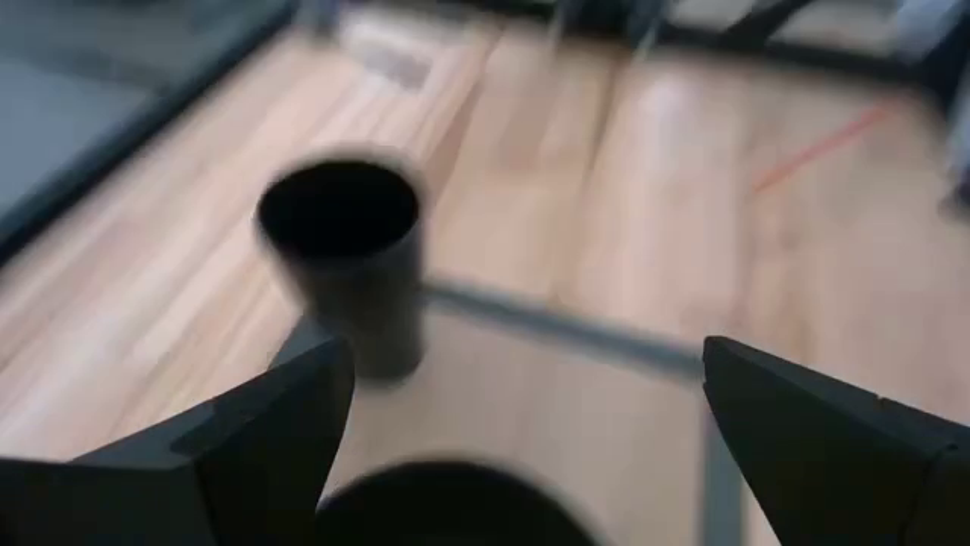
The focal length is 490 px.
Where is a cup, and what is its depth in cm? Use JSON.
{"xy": [341, 249], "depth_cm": 28.4}
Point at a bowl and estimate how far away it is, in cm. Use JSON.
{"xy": [440, 513], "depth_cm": 22.7}
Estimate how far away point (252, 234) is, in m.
0.392
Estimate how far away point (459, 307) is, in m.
0.354
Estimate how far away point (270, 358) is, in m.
0.324
